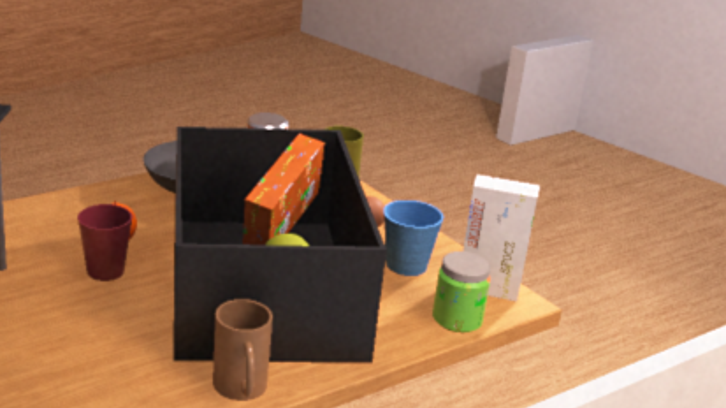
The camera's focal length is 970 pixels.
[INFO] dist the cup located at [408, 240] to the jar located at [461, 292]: 0.15 meters
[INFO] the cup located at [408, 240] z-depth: 1.46 meters
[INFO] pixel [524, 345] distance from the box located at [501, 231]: 1.32 meters
